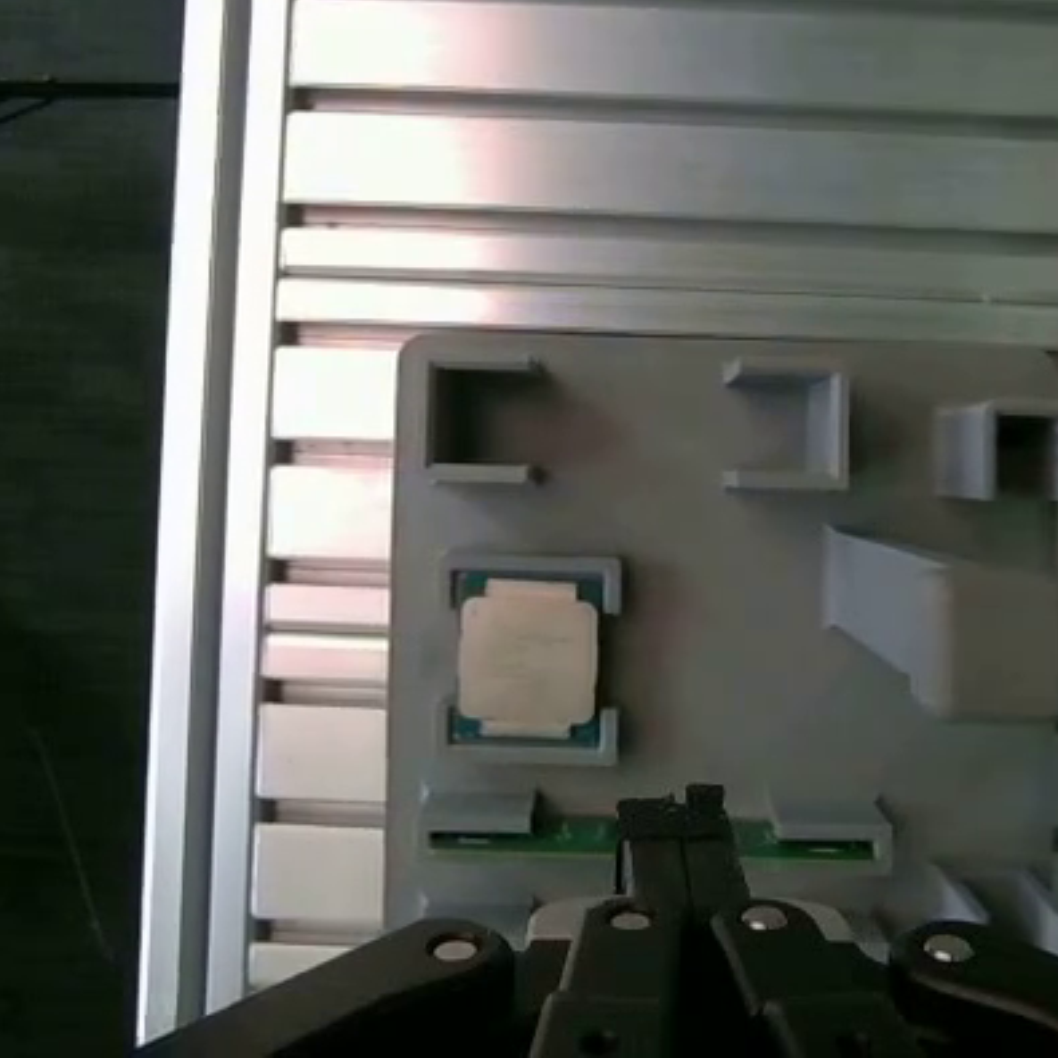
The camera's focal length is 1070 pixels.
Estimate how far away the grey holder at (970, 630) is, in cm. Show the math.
Physical size ≈ 2.9 cm
Edges: (925, 704), (957, 560)
Size in the image = sqrt((957 - 925)^2 + (704 - 560)^2) = 148 px
Distance = focal length * physical size / size in the image = 1070 * 2.9 / 148 = 21.0 cm
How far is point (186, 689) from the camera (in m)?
0.354
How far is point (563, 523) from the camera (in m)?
0.348
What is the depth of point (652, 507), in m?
0.348
